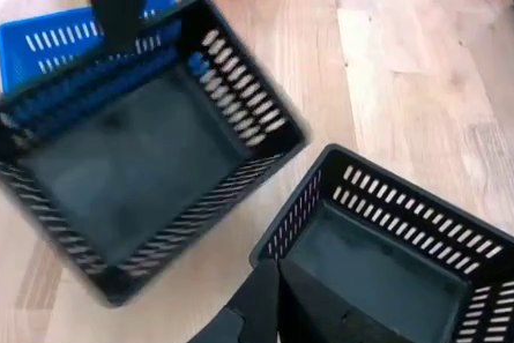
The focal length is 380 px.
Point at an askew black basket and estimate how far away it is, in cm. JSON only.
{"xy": [133, 144], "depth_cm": 23.5}
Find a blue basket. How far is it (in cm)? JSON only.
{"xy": [43, 40], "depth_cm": 32.8}
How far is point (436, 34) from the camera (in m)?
0.410
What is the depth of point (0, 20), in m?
0.396
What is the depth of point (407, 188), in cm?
25.6
